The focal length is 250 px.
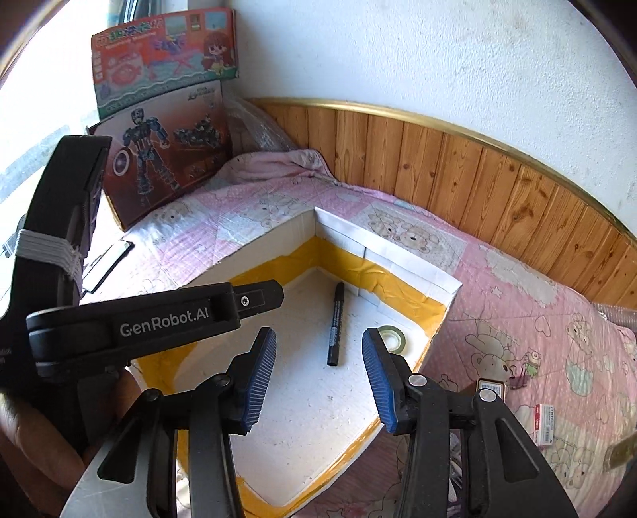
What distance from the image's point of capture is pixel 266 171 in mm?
640

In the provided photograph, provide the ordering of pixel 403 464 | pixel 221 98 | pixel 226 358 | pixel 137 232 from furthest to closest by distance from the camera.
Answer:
pixel 221 98
pixel 137 232
pixel 226 358
pixel 403 464

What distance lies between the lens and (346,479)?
192 millimetres

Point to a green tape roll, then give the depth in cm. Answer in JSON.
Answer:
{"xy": [393, 337], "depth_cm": 31.3}

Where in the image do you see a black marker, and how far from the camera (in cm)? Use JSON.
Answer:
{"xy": [337, 325], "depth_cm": 32.4}

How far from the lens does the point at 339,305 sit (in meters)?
0.347

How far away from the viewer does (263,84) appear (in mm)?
585

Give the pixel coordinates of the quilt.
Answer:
(537, 318)

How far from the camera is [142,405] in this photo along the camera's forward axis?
60 millimetres

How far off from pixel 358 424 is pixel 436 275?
0.628 ft

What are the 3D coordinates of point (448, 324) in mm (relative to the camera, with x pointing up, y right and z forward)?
(-84, 200, 334)

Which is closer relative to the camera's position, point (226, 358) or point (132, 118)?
point (226, 358)

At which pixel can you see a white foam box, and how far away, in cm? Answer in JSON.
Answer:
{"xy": [382, 243], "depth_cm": 28.3}

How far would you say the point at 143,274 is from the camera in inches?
16.25

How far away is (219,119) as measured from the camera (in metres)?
0.631

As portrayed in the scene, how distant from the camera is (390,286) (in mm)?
309

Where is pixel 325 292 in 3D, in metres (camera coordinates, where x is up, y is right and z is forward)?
(-0.035, 0.011, 0.380)

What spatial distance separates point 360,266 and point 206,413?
0.291 meters

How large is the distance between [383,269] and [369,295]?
0.214 feet

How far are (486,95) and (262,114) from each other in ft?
1.997

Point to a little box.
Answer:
(485, 384)

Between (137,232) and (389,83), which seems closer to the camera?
(389,83)
